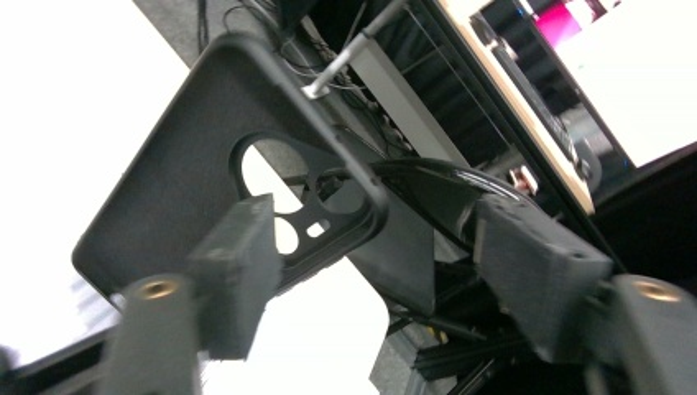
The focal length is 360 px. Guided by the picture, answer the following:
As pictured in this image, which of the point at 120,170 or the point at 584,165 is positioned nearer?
the point at 120,170

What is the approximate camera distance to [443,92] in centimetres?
168.5

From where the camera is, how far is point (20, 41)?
0.755 feet

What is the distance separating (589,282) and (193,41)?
1501 mm

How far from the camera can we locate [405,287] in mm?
793

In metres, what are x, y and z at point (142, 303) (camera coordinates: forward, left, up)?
(0.059, 0.034, -0.018)

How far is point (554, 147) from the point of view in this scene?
1.040 metres

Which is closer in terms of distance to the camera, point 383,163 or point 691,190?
point 383,163

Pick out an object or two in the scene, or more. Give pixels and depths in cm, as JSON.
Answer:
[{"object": "case", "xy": [189, 173], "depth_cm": 13.9}]

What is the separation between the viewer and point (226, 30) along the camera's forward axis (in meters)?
1.456

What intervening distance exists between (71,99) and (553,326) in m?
0.292

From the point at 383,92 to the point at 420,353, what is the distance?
3.474ft

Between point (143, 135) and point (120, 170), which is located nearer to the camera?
point (120, 170)

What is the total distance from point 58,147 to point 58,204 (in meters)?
0.039

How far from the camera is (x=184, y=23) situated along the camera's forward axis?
4.322 feet

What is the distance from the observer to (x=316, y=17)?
166.8 centimetres

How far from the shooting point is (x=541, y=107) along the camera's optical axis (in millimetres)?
1147

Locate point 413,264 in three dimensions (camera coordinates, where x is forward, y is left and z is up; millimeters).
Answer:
(848, -156, -161)
